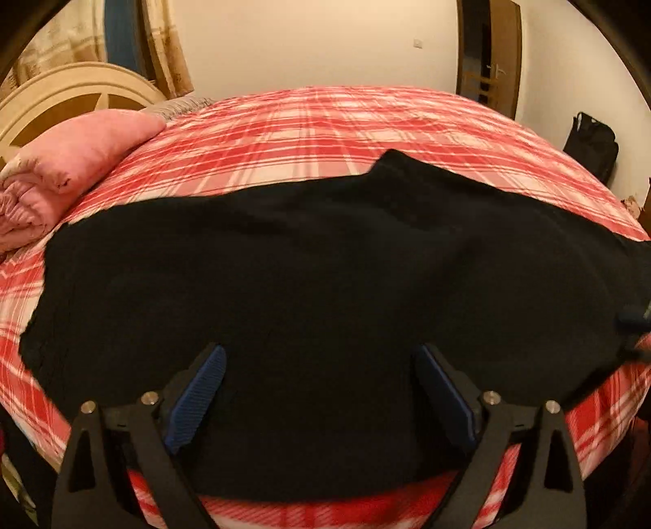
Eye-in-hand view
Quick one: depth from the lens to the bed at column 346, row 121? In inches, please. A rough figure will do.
approximately 14 in

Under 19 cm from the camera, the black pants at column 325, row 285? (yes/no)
yes

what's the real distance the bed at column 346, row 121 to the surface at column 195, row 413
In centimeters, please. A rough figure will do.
approximately 43 cm

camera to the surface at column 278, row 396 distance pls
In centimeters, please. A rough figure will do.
approximately 8 cm

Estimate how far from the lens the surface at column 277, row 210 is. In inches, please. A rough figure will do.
approximately 6 in

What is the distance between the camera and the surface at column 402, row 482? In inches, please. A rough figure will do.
approximately 2 in

